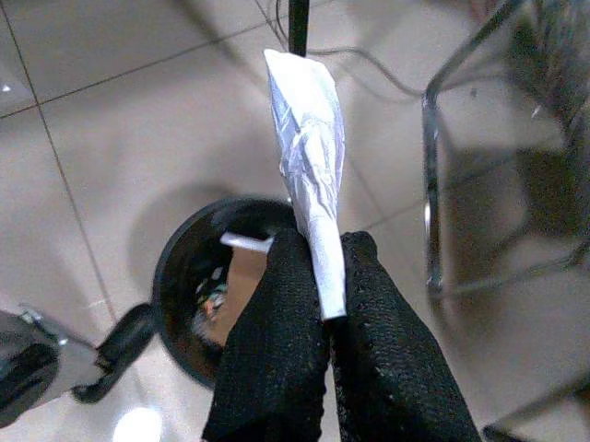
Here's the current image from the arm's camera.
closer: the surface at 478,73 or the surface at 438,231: the surface at 438,231
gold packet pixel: gold packet not found
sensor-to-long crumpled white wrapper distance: 9.1 cm
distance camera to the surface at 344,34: 87.3 cm
